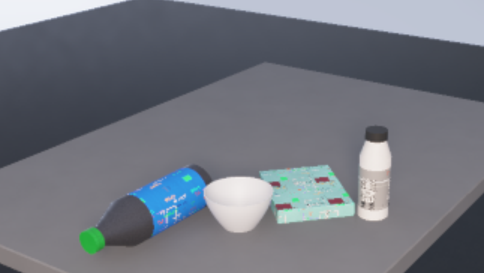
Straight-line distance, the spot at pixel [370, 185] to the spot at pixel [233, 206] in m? 0.189 m
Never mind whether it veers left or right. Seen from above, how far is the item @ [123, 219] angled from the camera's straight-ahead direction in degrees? 39°
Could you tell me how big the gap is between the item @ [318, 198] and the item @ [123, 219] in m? 0.078 m
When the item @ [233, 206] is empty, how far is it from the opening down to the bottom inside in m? 0.044 m
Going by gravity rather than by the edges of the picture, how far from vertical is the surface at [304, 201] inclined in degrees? 88°
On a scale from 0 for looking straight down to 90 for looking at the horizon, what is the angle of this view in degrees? 69°
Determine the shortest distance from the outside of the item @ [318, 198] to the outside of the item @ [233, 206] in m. 0.015 m
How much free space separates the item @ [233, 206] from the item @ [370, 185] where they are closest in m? 0.118 m
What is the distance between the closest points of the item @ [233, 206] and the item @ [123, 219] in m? 0.008 m
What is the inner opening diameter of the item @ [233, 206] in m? 0.089 m
